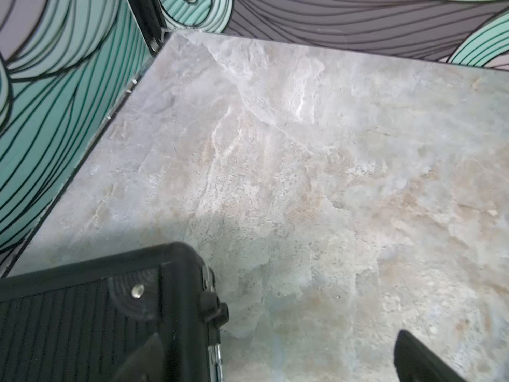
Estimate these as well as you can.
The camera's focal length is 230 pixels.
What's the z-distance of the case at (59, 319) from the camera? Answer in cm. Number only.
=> 12.0
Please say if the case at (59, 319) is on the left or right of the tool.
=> left
